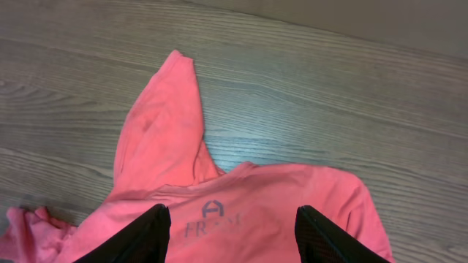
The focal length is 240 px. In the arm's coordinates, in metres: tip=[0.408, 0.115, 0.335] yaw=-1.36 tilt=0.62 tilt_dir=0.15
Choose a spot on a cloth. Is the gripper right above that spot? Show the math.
Cloth: at (232, 208)
Going straight down, the gripper lands at: (225, 184)
Gap right in the image ≈ 0.014 m
Gap up in the image ≈ -0.042 m
Image right, in the arm's axes = (cos(yaw), sin(yaw)) = (cos(-1.36), sin(-1.36)) = (0.209, -0.978)
Image up, in the arm's axes = (-sin(yaw), cos(yaw)) = (0.978, 0.209)
Move = gap right × image right + gap up × image up = 0.014 × (0.209, -0.978) + (-0.042) × (0.978, 0.209) = (-0.038, -0.022) m
New position = tip + move = (0.408, 0.115) + (-0.038, -0.022) = (0.370, 0.093) m
Distance to move = √((-0.038)² + (-0.022)²) = 0.044 m
Lined up (within 0.02 m)? 0.044 ≥ 0.02, so no
